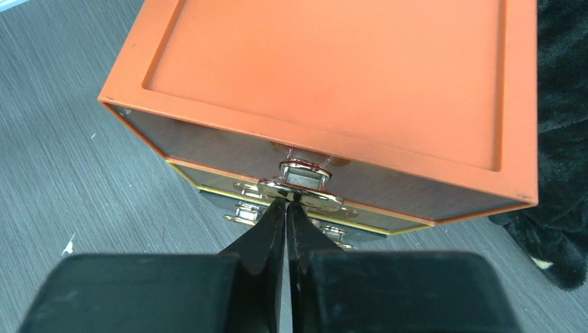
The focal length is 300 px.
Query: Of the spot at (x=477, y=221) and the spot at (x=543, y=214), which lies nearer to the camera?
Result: Pretty sure it's the spot at (x=543, y=214).
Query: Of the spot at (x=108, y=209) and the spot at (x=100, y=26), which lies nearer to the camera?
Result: Pretty sure it's the spot at (x=108, y=209).
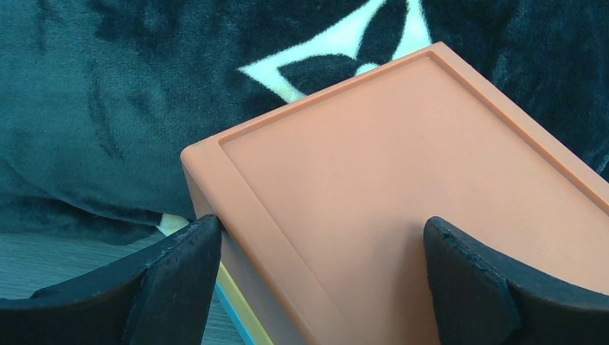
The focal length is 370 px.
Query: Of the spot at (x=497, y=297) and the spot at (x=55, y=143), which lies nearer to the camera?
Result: Pretty sure it's the spot at (x=497, y=297).
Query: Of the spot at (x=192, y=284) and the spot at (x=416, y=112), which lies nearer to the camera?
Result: Pretty sure it's the spot at (x=192, y=284).
